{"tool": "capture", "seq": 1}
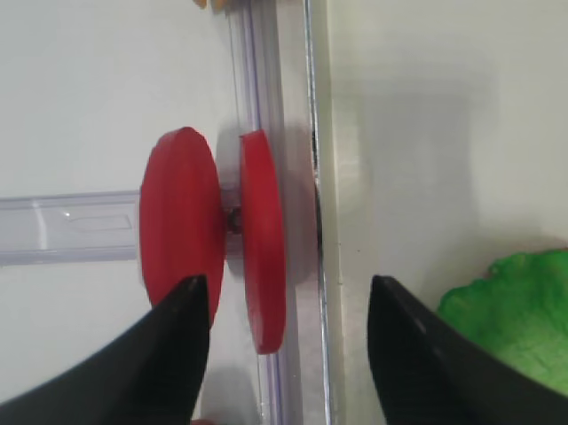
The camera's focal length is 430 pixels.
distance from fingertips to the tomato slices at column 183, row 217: 5.0 centimetres
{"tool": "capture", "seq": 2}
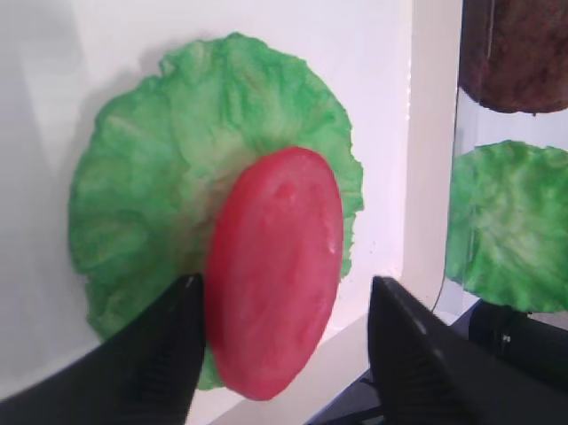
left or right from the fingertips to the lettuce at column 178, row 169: left
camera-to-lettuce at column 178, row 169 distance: 12.9 centimetres
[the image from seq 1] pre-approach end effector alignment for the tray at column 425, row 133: right: 6.5 centimetres, then up: 2.2 centimetres
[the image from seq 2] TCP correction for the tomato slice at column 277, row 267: left: 0.3 centimetres, then up: 0.3 centimetres
